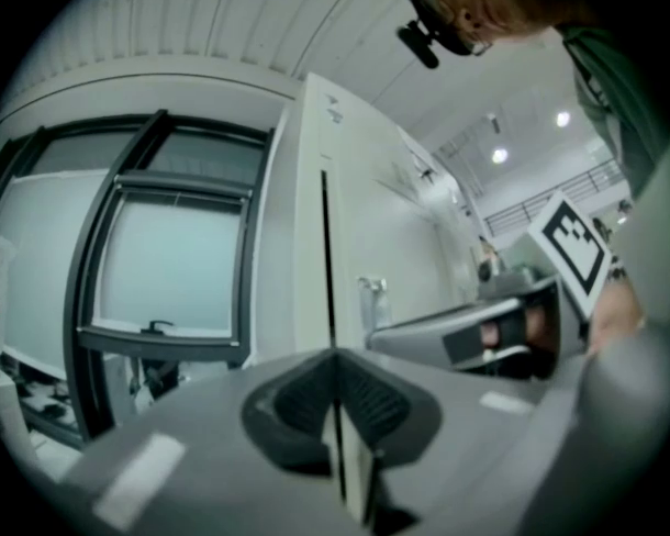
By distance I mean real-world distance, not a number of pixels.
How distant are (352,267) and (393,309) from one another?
0.246ft

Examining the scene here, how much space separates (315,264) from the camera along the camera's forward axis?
0.501 feet

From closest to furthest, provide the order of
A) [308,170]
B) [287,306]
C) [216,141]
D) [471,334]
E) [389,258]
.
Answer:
[471,334], [287,306], [308,170], [389,258], [216,141]

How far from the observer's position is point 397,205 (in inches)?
10.44

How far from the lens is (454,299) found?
29.2cm

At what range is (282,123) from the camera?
77.0 cm

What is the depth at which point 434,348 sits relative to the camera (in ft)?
0.288

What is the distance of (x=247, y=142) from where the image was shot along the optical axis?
3.482ft

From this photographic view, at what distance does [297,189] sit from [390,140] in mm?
386

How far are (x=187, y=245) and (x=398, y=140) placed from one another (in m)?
1.013

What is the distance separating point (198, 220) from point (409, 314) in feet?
3.402

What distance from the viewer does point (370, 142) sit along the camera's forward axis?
0.300m

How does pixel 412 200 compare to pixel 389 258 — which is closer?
pixel 389 258

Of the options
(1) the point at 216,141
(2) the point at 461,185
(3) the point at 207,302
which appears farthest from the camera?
(2) the point at 461,185

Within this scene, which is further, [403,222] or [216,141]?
[216,141]

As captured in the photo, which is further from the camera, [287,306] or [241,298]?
[241,298]

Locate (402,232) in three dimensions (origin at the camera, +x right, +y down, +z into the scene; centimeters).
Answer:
(10.7, -5.7, 24.7)

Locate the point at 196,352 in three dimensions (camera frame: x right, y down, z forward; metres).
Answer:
(-0.591, 0.358, 0.536)

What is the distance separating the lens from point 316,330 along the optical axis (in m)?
0.136

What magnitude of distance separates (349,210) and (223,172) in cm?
120.7

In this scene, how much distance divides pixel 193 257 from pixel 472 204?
22.286ft

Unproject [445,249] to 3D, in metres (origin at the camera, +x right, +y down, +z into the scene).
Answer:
(0.248, -0.041, 0.331)

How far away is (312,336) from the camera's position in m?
0.132
